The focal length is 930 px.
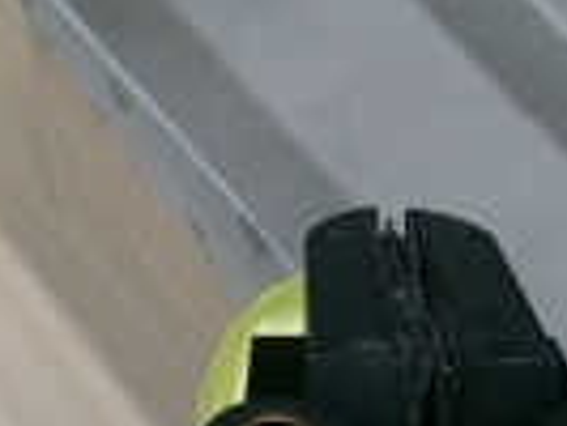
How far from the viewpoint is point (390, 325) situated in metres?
0.086

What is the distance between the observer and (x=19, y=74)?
59.0 centimetres

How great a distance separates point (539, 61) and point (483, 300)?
52.0cm

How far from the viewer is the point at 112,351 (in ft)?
1.746

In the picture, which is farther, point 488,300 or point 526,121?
point 526,121

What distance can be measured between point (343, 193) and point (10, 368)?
0.712ft

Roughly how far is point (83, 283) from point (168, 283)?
0.050m

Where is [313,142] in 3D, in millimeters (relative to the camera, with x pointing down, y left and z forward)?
(-43, -19, 566)

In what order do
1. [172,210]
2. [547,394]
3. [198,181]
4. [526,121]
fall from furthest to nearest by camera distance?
1. [526,121]
2. [172,210]
3. [198,181]
4. [547,394]

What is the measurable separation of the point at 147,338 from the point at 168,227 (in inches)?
2.65

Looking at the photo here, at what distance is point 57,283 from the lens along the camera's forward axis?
546 mm

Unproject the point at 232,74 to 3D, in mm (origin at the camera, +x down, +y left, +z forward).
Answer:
(-86, 31, 582)

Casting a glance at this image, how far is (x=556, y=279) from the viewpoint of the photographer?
0.536 metres

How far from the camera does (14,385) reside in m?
0.527

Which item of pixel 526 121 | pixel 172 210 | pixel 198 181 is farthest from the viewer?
pixel 526 121

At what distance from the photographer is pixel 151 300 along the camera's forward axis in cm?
54.1

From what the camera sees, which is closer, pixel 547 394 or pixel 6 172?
pixel 547 394

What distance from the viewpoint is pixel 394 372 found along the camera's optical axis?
3.18 inches

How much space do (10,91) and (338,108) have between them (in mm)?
206

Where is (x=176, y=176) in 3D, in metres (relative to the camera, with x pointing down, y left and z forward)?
(-0.016, 0.047, 0.415)

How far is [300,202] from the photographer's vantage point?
1.819ft

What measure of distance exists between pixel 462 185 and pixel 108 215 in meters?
0.213
